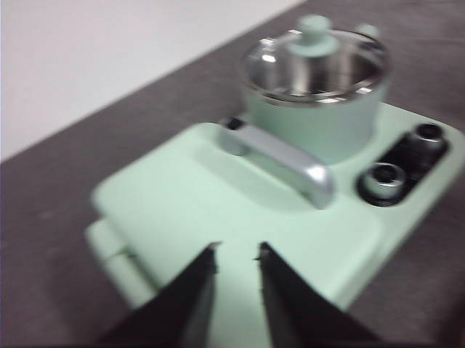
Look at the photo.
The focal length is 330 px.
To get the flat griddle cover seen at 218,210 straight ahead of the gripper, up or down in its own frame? down
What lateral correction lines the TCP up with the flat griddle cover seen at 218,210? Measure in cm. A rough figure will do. 2 cm left
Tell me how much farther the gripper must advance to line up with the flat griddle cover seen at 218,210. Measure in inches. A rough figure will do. 7 in
